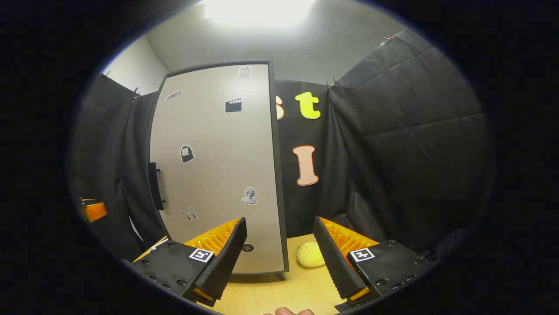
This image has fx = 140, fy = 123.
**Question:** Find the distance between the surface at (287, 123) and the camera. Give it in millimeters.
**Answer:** 1184

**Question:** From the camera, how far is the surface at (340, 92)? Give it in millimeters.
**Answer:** 944

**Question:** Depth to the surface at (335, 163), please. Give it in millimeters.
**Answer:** 1075

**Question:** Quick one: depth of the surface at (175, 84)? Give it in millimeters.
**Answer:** 289

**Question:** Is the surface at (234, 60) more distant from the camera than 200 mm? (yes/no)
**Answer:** yes

